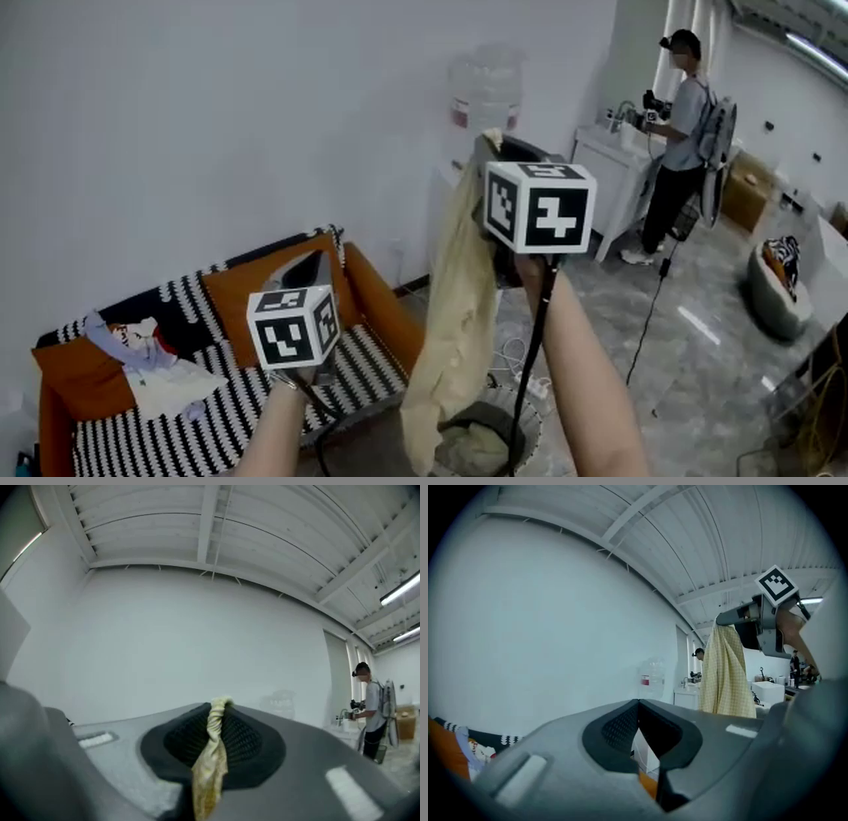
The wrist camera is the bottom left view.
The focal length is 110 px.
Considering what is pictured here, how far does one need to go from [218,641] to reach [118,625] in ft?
3.503

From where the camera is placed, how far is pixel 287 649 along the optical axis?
1.177 m

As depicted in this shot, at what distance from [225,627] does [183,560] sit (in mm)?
984

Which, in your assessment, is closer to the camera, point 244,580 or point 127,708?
point 127,708

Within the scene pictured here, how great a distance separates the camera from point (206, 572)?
1.323 meters

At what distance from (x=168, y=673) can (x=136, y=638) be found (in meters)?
0.472

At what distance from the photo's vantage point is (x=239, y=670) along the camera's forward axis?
1046 mm

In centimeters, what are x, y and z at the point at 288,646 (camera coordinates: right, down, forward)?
(94.2, -7.0, 119.0)

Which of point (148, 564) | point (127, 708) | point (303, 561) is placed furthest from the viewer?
point (148, 564)

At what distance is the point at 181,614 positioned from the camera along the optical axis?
3.725ft

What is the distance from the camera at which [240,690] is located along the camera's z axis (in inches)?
39.18

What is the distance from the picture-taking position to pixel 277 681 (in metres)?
1.055

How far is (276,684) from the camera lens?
41.23 inches

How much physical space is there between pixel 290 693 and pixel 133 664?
1.350 m

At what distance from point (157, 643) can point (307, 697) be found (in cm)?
175.6

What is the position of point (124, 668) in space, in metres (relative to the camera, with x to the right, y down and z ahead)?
(-0.787, 0.147, 0.921)

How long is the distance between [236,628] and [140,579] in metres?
1.399

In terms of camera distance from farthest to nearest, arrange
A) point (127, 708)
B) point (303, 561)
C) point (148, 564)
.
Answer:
point (148, 564)
point (303, 561)
point (127, 708)

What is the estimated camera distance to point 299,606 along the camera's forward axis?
1.438m

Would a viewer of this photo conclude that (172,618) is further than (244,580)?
No

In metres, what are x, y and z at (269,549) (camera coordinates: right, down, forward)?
(0.697, -1.233, 0.949)

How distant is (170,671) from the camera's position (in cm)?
97.1

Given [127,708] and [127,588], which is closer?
[127,708]
